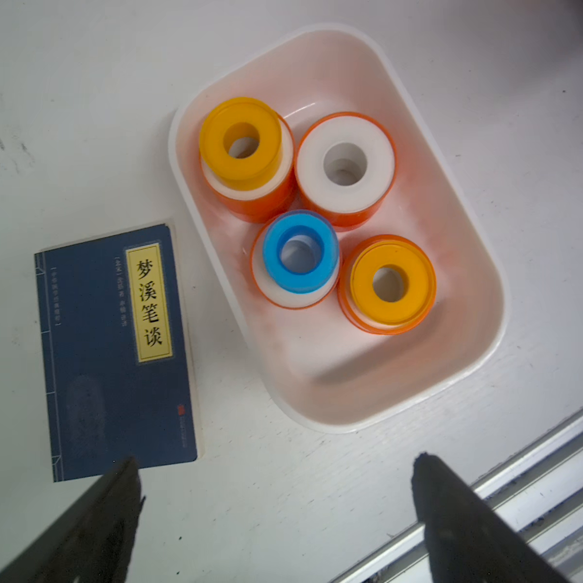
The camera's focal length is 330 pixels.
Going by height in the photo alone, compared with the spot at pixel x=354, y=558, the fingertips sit higher.
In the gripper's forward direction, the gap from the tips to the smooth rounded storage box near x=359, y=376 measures 141 mm.
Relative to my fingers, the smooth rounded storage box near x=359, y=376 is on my right.
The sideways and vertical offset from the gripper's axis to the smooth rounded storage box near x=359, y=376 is 58 mm right and 89 mm down.
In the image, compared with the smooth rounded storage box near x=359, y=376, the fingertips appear lower.
